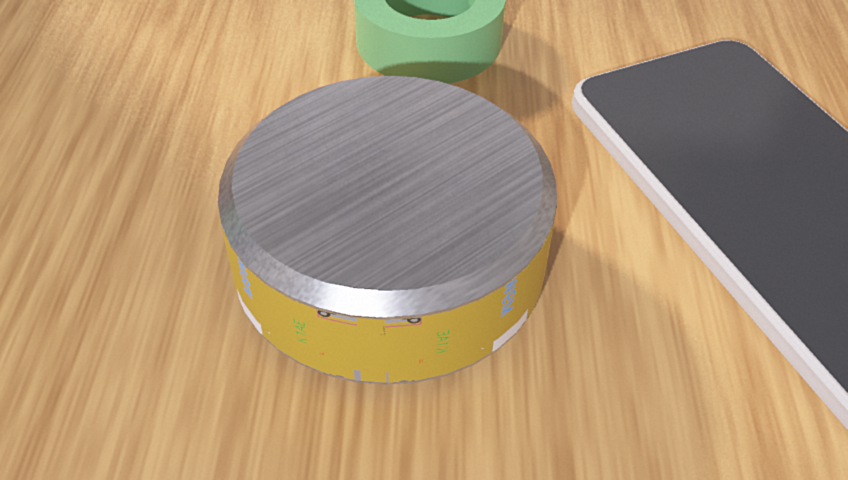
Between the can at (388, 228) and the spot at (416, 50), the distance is 10.2 cm.
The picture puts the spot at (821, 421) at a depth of 21.5 cm.
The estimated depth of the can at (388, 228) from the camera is 20.7 cm.
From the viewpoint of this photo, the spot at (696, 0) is 33.8 cm away.
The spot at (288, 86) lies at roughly 29.9 cm from the camera.
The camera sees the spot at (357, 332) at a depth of 20.0 cm.
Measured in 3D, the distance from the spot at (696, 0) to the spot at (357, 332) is 21.4 cm.
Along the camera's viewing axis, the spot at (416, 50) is 29.0 cm out.
